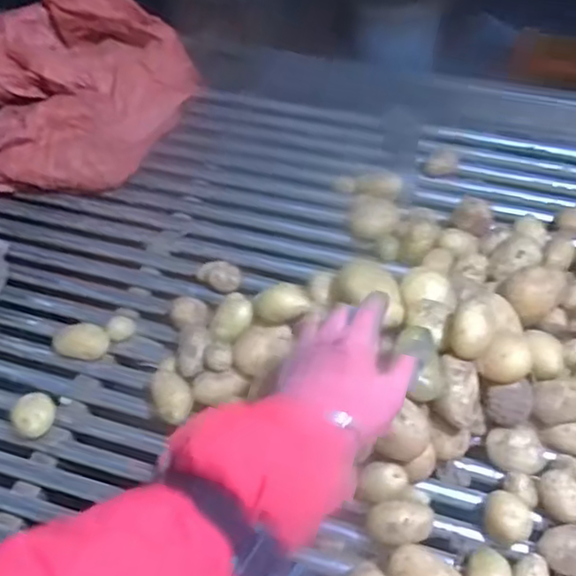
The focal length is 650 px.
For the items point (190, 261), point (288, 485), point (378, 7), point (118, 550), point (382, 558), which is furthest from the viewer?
point (378, 7)

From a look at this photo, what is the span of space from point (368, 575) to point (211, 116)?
650 millimetres

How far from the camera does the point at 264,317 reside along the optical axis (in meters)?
0.652

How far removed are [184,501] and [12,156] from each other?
0.622 metres

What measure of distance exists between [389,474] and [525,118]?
0.523 m

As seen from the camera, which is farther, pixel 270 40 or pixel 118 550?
pixel 270 40

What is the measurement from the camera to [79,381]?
67.3cm

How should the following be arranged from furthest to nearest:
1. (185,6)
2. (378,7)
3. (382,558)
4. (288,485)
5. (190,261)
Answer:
(378,7), (185,6), (190,261), (382,558), (288,485)

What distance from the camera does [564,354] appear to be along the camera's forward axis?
24.18 inches

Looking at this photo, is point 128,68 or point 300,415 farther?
point 128,68

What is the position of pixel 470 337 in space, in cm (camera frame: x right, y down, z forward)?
(15.5, 4.2, 54.9)

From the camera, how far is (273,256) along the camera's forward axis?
0.780 metres

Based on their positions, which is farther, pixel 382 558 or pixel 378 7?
pixel 378 7

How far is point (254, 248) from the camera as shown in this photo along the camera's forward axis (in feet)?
2.587

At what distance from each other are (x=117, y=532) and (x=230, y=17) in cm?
175.2

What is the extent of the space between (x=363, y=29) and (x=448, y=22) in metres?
0.293

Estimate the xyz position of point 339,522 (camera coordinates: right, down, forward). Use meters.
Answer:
(0.044, 0.199, 0.537)

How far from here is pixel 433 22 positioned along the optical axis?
7.231ft

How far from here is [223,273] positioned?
71.2 cm

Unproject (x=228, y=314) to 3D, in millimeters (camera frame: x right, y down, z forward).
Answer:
(-61, 28, 666)

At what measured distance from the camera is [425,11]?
7.229 feet

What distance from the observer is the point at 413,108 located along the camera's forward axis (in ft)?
2.776

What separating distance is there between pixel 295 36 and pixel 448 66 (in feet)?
1.806
